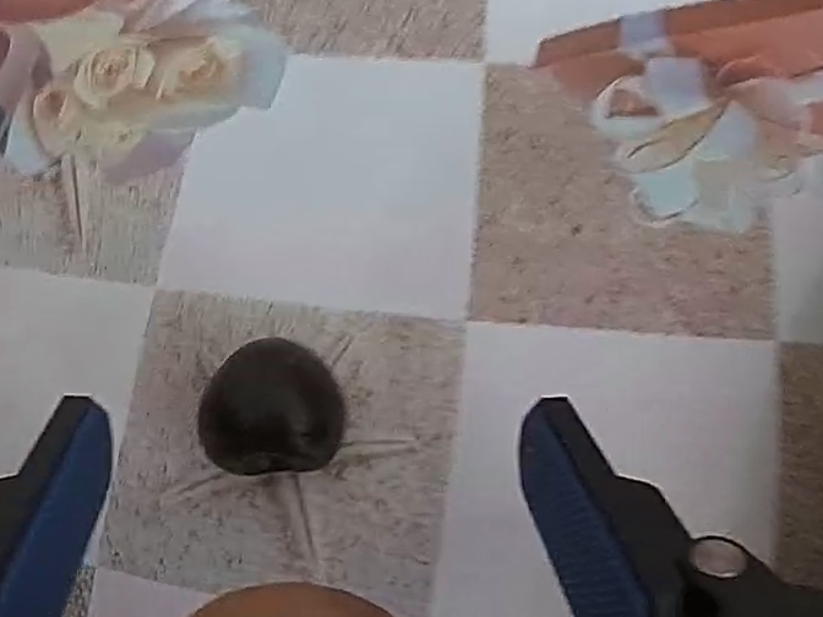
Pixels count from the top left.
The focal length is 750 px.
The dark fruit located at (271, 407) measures 3 cm across.
